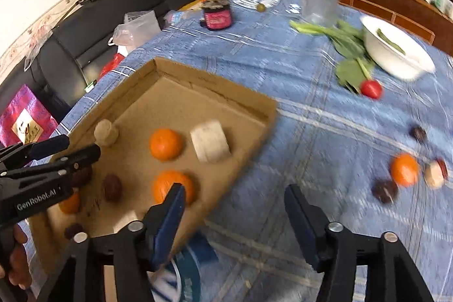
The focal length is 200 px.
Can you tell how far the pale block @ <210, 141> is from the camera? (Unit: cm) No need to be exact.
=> 17 centimeters
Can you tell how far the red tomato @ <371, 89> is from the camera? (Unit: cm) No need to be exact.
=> 20 centimeters
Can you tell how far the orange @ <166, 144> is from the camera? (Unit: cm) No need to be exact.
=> 19 centimeters
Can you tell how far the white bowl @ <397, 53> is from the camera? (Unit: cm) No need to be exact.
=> 19 centimeters
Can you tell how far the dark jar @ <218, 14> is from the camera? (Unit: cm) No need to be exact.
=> 34 centimeters
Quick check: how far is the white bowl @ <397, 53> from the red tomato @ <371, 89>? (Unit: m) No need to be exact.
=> 0.08 meters
